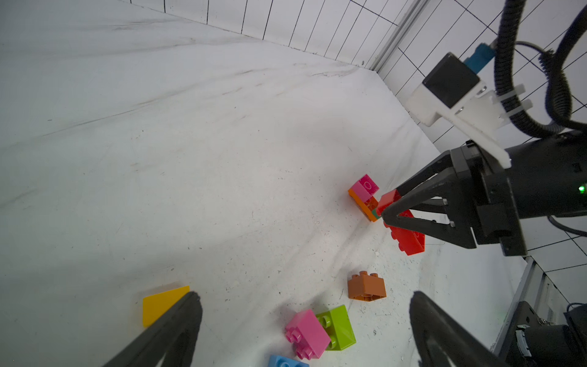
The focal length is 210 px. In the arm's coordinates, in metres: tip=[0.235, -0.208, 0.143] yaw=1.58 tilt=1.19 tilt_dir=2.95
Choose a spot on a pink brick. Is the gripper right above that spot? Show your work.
Pink brick: at (306, 334)
Where the gripper would land: (239, 328)
Error right in the image ≈ 0.052 m
Error up in the image ≈ -0.004 m
Image right, in the arm's axes = (cos(yaw), sin(yaw)) = (cos(1.58), sin(1.58)) = (-0.009, 1.000)
Image up, in the arm's axes = (-sin(yaw), cos(yaw)) = (-1.000, -0.009)
Move = error right * image right + error up * image up = 0.052 * (-0.009, 1.000) + (-0.004) * (-1.000, -0.009) = (0.004, 0.052) m
New position = tip + move = (0.235, -0.208) + (0.004, 0.052) = (0.239, -0.156) m
Length of the move = sqrt(0.004^2 + 0.052^2) = 0.052 m
Lined up (within 0.02 m)? 0.052 >= 0.02, so no
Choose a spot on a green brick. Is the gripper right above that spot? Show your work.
Green brick: at (335, 321)
Where the gripper would land: (239, 328)
Error right in the image ≈ 0.082 m
Error up in the image ≈ 0.006 m
Image right, in the arm's axes = (cos(yaw), sin(yaw)) = (cos(1.58), sin(1.58)) = (-0.009, 1.000)
Image up, in the arm's axes = (-sin(yaw), cos(yaw)) = (-1.000, -0.009)
Move = error right * image right + error up * image up = 0.082 * (-0.009, 1.000) + 0.006 * (-1.000, -0.009) = (-0.007, 0.082) m
New position = tip + move = (0.235, -0.208) + (-0.007, 0.082) = (0.228, -0.126) m
Length of the move = sqrt((-0.007)^2 + 0.082^2) = 0.082 m
Lined up (within 0.02 m)? 0.082 >= 0.02, so no
